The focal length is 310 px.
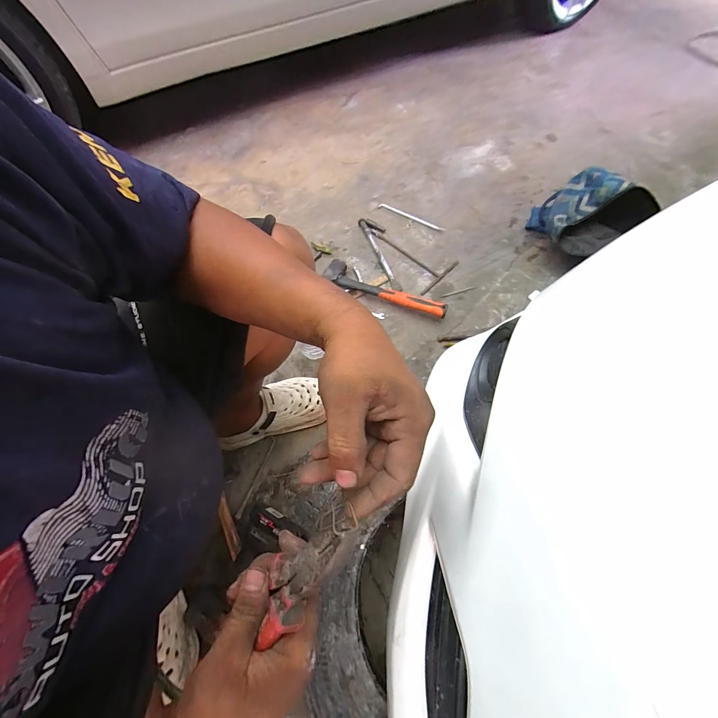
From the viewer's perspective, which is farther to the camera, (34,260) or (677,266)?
(677,266)

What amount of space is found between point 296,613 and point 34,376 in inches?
8.62

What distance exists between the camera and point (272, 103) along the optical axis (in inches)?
60.57

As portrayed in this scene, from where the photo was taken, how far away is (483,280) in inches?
39.27

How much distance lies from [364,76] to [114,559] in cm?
217.4

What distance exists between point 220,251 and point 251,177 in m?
1.150

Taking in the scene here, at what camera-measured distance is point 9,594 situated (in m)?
0.178

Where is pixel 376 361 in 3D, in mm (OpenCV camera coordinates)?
(12, 2, 217)

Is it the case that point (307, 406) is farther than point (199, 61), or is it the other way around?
point (199, 61)

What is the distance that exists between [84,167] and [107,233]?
3.6 centimetres

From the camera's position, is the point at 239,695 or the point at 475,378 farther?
the point at 475,378

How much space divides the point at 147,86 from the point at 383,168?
922 mm

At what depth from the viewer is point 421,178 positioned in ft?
4.031

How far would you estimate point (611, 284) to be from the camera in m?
0.331

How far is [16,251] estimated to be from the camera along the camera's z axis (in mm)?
151

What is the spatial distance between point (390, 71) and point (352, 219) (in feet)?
4.238

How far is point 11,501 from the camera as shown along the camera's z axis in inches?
6.44

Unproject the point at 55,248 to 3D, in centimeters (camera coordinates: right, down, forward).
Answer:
(-16.3, -6.0, 16.7)

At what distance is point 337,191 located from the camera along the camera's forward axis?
118.6 centimetres

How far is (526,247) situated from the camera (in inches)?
42.39

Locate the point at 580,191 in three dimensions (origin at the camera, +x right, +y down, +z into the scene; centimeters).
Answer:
(67.8, -51.2, 94.8)

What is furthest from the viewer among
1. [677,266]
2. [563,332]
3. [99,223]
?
[563,332]

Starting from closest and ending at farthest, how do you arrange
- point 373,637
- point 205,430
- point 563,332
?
point 563,332 → point 205,430 → point 373,637
